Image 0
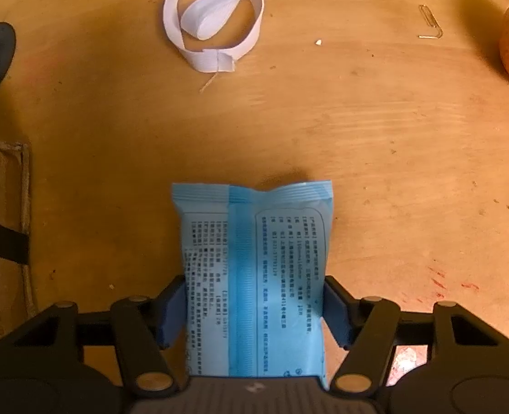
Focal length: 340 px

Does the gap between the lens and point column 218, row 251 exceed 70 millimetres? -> yes
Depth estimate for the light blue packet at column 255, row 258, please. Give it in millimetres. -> The light blue packet at column 255, row 258 sits 134 millimetres from the camera.
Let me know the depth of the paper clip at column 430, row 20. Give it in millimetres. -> The paper clip at column 430, row 20 appears at a camera distance of 196 millimetres.
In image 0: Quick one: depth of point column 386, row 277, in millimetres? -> Point column 386, row 277 lies at roughly 172 millimetres from the camera.
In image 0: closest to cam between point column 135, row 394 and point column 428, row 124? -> Depth-wise, of point column 135, row 394 and point column 428, row 124, the nearer is point column 135, row 394.
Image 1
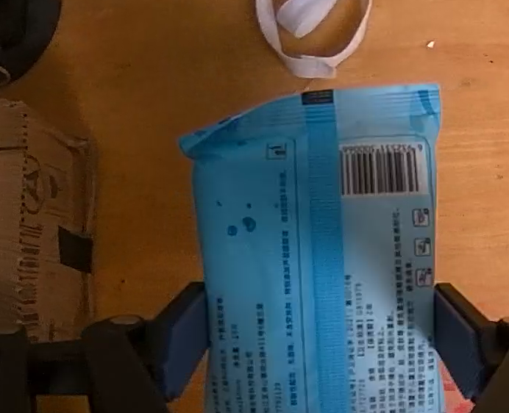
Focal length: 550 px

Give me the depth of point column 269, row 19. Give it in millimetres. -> Relative to the camera, point column 269, row 19 sits at a depth of 285 millimetres.
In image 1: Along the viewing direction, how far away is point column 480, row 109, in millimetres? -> The estimated depth of point column 480, row 109 from the camera is 270 millimetres.
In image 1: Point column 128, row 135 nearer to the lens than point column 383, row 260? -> no
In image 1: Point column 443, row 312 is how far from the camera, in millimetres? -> Seen from the camera, point column 443, row 312 lies at a depth of 123 millimetres.
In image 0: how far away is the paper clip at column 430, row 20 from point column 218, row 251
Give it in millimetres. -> The direct distance between point column 218, row 251 and the paper clip at column 430, row 20 works out to 217 millimetres.
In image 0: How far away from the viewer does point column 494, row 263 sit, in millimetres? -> Point column 494, row 263 lies at roughly 172 millimetres from the camera.
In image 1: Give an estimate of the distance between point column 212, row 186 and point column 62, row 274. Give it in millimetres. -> A straight line from point column 212, row 186 to point column 62, row 274 would be 151 millimetres long.
